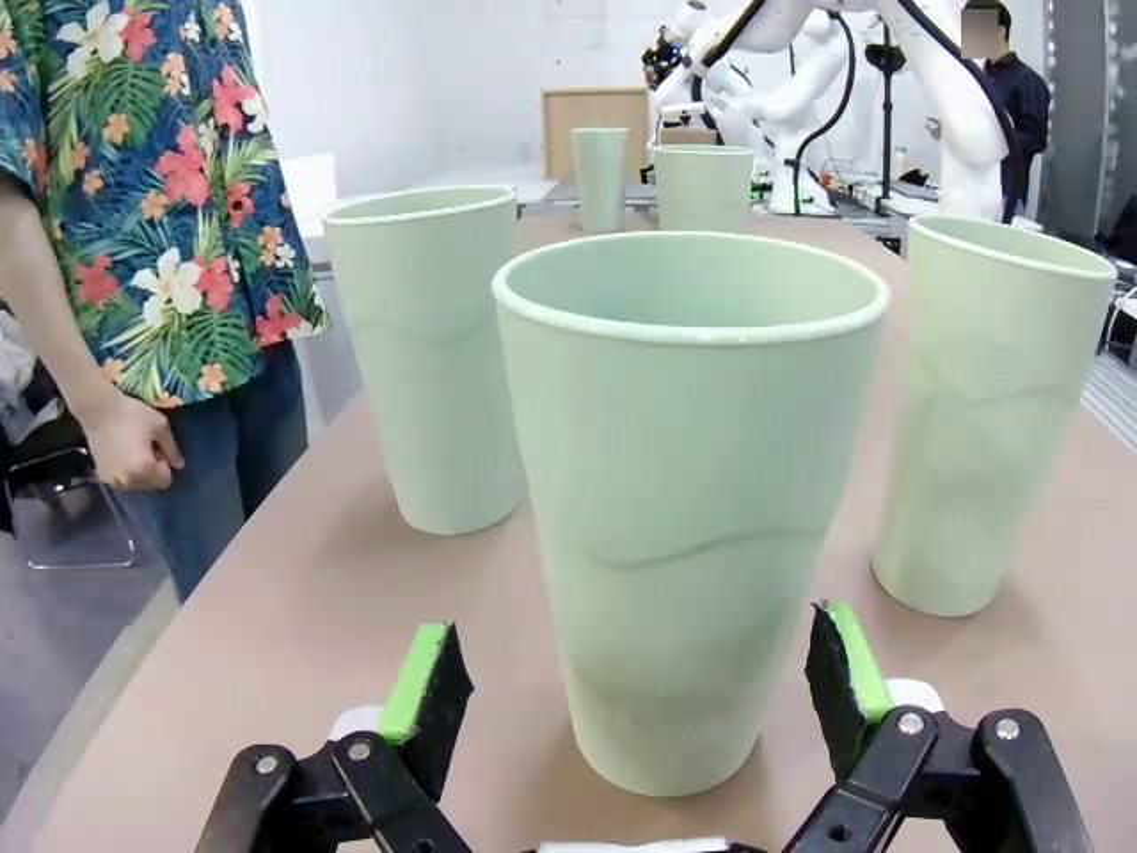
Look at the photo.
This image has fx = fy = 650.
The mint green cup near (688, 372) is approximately 0.07 m in width.
